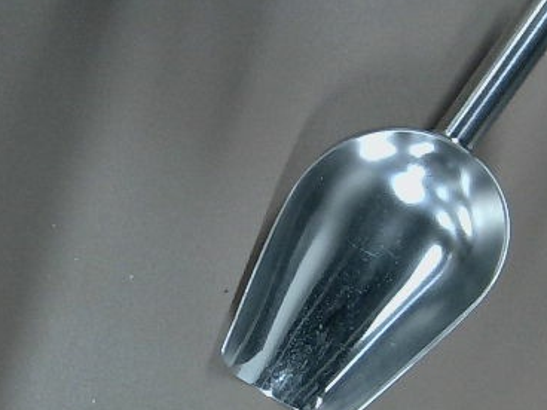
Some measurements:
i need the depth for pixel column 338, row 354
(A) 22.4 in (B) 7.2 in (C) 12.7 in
(C) 12.7 in

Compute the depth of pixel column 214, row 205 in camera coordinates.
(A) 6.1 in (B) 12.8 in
(B) 12.8 in

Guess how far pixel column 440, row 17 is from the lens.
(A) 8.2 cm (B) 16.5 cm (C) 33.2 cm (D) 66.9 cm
(C) 33.2 cm

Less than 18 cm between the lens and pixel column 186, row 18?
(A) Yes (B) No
(B) No

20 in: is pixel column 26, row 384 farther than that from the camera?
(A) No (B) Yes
(A) No

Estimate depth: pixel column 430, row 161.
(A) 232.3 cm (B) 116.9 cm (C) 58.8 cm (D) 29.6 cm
(D) 29.6 cm

